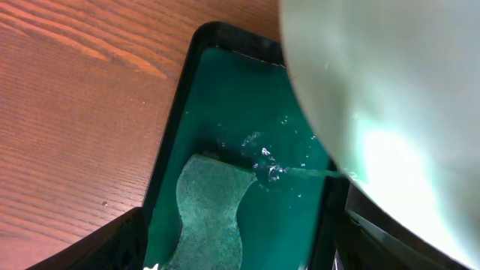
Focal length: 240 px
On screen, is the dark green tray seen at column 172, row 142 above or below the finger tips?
above
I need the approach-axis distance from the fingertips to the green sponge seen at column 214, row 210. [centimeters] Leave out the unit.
10.6
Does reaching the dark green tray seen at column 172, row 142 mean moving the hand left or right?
left
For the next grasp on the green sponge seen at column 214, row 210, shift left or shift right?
left
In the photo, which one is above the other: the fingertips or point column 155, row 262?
the fingertips
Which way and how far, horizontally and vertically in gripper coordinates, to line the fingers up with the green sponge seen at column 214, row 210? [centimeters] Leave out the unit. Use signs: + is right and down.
[-2.5, 9.4]
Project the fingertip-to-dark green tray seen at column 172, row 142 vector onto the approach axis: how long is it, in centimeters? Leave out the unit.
14.8
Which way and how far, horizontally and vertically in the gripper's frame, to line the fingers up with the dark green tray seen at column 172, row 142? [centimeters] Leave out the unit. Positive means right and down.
[-7.0, 4.4]
